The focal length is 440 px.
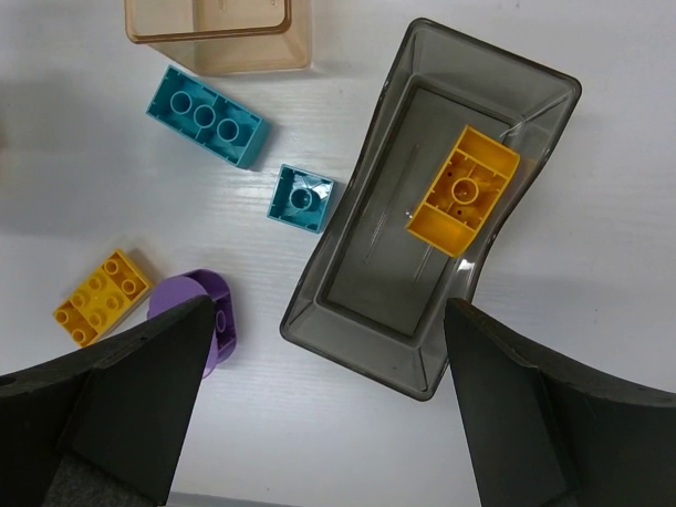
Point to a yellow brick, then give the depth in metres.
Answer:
[103, 298], 0.270 metres

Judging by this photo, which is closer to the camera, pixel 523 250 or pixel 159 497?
pixel 159 497

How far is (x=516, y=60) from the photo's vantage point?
0.183 m

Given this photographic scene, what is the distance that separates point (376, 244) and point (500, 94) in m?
0.106

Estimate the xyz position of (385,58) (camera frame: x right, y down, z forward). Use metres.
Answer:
(0.028, -0.114, 0.251)

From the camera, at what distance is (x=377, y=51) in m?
0.252

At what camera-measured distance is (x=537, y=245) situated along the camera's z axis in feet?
0.824

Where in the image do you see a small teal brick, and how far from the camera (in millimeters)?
(302, 198), 252 millimeters

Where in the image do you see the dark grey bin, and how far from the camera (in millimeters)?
(345, 267), 266 millimeters

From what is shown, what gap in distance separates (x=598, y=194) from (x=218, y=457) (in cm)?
28.9

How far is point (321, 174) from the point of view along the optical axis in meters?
0.263

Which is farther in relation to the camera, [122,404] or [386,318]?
[386,318]

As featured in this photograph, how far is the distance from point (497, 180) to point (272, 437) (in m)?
0.211

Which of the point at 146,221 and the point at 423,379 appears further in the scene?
the point at 146,221

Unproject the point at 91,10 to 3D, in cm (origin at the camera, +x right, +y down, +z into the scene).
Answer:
(-15.5, -15.2, 27.0)

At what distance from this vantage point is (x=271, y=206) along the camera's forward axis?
0.244m

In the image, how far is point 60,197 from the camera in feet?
0.936

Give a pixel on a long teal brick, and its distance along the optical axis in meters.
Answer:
(209, 115), 0.256 meters

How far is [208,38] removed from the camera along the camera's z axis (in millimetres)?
200

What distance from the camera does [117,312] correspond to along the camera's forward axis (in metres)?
0.269

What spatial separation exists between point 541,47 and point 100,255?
29.9cm
